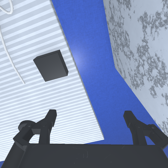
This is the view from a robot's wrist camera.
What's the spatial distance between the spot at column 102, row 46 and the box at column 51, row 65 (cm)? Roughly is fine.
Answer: About 96 cm apart.
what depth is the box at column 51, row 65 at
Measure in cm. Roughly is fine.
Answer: 31 cm.
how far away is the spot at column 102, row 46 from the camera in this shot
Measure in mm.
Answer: 1152 mm or so.
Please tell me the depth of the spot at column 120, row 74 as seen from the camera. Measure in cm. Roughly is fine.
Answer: 110 cm, roughly.
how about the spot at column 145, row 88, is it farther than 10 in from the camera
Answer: Yes
